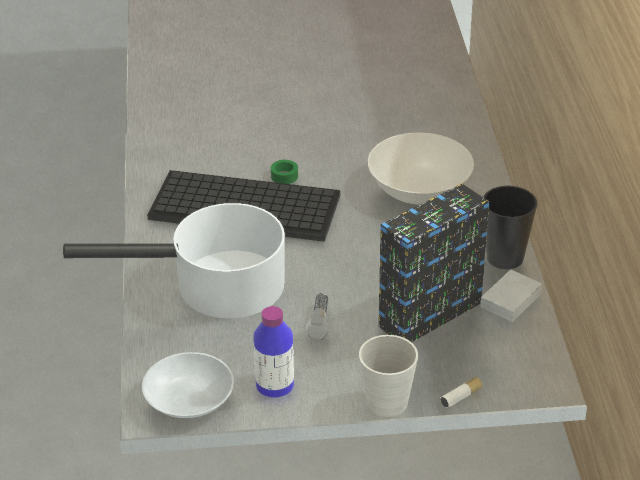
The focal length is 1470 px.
(1) closer to camera: the spot at [280, 467] or the bottle at [273, 354]? Tell me briefly.
Solution: Going with the bottle at [273, 354].
(2) closer to camera: the box at [432, 263] or the spot at [544, 253]? Tell me briefly.
Solution: Going with the box at [432, 263].
(3) closer to camera: the spot at [182, 49] or the cup at [509, 225]? Tell me briefly.
Solution: Going with the cup at [509, 225].
(4) Please tell me the depth of the spot at [504, 234] as seen from the camera. Answer in a sentence.
Solution: It's about 7.5 ft away.
(5) Give me the range from the camera to the spot at [444, 297]. Answer in a sentence.
Solution: The camera is 7.2 ft from the spot at [444, 297].
(6) Looking at this photo, what's the depth of the spot at [505, 253]? Tell me briefly.
Solution: Close to 7.6 ft.
